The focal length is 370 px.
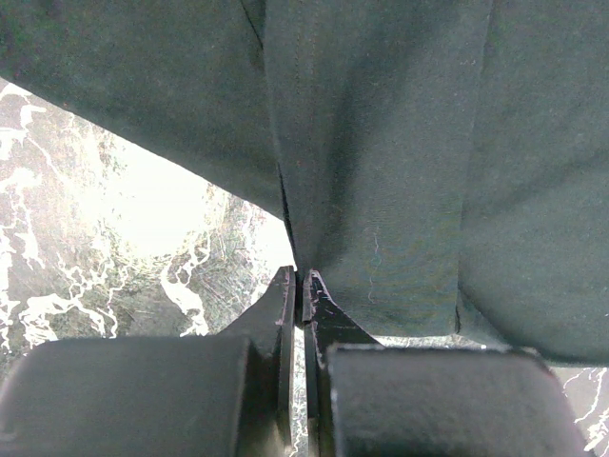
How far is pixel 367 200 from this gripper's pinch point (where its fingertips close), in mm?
71

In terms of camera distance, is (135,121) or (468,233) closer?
(135,121)

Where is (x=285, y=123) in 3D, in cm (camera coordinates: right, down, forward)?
(-1.0, -5.3, 18.0)

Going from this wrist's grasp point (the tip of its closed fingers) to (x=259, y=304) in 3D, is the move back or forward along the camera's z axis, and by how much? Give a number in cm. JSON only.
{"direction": "back", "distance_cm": 4.6}

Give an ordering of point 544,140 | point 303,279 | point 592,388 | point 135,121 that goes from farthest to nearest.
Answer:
point 592,388 > point 544,140 > point 135,121 > point 303,279

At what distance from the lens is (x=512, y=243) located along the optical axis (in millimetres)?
221

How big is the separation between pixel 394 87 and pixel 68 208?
0.587 feet

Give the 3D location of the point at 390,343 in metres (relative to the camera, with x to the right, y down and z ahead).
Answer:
(0.057, 0.075, 0.249)

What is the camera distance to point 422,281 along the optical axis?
22.3cm

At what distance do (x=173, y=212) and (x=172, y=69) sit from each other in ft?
0.24

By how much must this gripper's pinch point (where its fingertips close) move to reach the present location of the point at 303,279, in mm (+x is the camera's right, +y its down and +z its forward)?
(1, -2, -16)

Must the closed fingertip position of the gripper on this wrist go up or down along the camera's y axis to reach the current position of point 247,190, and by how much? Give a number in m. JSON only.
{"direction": "up", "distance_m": 0.041}

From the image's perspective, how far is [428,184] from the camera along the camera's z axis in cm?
20.0

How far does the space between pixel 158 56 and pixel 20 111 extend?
0.239 ft

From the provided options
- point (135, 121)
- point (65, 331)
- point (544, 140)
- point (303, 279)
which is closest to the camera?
point (303, 279)

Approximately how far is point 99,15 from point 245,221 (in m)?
0.11

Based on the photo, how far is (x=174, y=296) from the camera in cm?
22.3

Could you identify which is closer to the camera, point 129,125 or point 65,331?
point 129,125

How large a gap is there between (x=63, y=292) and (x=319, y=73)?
190mm

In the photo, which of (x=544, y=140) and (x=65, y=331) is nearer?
(x=544, y=140)

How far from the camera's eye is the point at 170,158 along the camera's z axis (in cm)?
18.5

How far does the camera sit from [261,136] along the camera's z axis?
0.18 meters

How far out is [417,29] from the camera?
0.545 feet

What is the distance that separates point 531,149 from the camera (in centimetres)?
19.8

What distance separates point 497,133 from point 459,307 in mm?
108

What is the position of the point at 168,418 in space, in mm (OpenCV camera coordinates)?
(-11, 15, 30)

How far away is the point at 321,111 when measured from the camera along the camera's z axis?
7.18 inches
